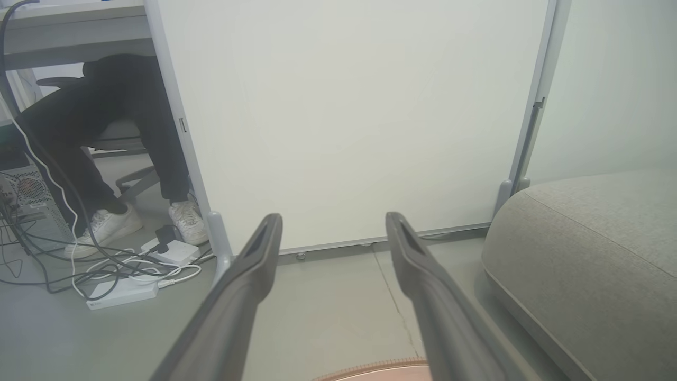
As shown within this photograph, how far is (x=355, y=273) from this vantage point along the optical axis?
2.667ft

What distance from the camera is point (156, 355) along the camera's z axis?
0.59 metres

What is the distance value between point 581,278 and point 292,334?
596 mm

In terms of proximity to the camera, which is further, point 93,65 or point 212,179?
point 93,65

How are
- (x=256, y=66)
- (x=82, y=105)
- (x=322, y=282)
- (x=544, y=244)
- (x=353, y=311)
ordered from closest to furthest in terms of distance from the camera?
1. (x=544, y=244)
2. (x=256, y=66)
3. (x=353, y=311)
4. (x=322, y=282)
5. (x=82, y=105)

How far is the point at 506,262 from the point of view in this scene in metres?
0.58

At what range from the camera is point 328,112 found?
0.67 metres

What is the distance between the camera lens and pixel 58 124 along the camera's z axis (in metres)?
0.84

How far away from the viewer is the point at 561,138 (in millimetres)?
843

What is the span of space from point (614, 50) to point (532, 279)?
0.79 meters

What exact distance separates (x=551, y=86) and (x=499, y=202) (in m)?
0.40

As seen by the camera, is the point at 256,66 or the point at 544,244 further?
the point at 256,66

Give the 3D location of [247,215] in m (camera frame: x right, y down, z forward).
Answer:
(-0.261, 0.091, 0.758)

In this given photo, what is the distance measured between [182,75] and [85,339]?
0.72m

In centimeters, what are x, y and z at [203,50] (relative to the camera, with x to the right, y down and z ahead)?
(-29.6, -29.7, 56.7)

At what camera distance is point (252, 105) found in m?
0.64

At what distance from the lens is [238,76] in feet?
1.98

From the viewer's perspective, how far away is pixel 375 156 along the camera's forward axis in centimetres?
75.2

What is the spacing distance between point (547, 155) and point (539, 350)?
61.6 cm

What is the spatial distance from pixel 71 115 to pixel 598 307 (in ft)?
4.93

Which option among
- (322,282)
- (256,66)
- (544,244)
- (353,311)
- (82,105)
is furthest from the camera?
(82,105)

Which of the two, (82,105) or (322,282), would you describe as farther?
(82,105)

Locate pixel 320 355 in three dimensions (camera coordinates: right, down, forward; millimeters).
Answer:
(-38, 389, 582)
